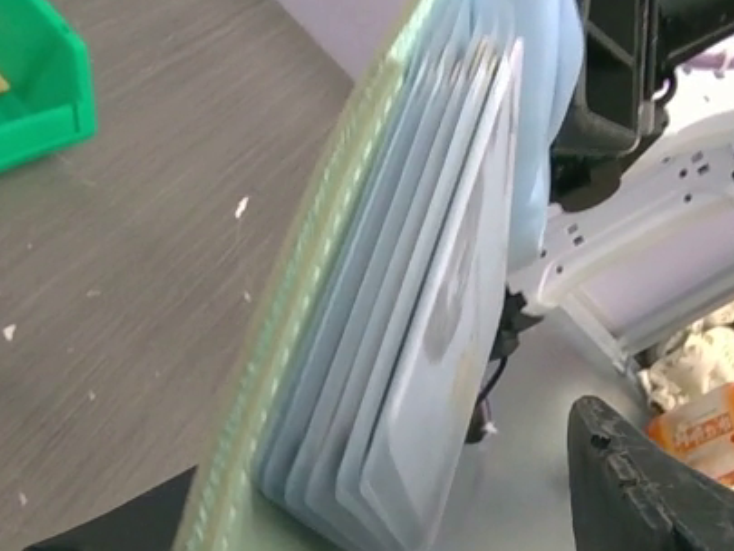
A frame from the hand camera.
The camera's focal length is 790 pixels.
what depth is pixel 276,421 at Somewhere near 3.0 inches.
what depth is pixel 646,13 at Somewhere near 8.9 inches.
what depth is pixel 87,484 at Somewhere near 19.4 inches.
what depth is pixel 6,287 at Somewhere near 20.7 inches.
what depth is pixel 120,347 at Somewhere near 21.8 inches.
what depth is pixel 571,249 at Somewhere near 22.8 inches.
